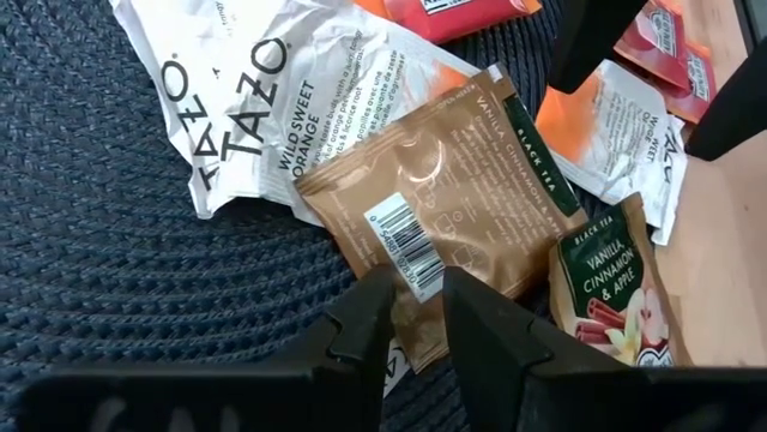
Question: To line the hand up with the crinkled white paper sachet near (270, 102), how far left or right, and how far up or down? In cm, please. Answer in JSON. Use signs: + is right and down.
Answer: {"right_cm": -3.7, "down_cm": -5.0}

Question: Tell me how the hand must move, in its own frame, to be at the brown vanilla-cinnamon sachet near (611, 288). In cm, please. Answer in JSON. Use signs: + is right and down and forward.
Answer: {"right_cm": 6.0, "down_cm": 0.5, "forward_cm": 0.8}

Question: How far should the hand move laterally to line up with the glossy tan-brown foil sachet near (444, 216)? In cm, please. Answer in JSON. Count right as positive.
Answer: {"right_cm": 0.5}

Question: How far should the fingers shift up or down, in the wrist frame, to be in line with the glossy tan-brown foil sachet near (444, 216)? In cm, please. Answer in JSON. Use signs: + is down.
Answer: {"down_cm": -2.2}

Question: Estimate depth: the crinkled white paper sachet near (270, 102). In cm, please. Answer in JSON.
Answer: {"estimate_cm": 8.9}

